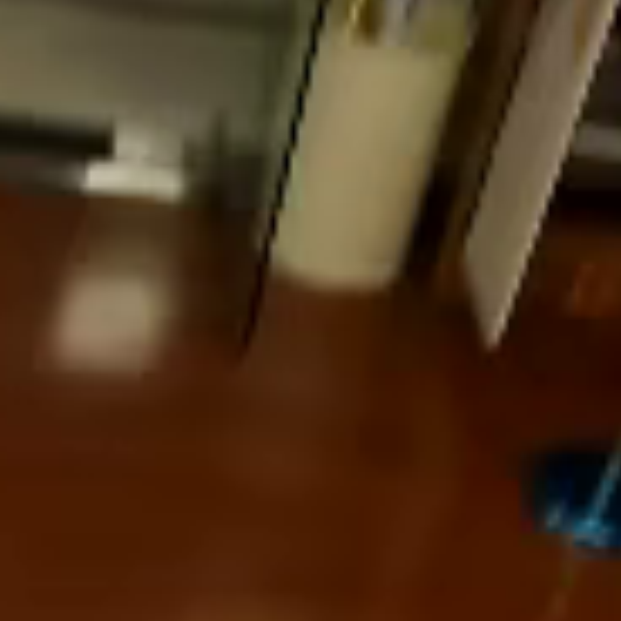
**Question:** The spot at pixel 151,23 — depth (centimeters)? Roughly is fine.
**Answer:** 111

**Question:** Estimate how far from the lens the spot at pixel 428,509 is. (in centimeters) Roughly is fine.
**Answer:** 88

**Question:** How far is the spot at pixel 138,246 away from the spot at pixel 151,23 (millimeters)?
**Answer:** 166

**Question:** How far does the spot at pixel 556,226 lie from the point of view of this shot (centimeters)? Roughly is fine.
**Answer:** 106

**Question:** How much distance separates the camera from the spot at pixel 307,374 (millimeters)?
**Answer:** 963

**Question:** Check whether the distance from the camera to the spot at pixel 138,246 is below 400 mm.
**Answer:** No

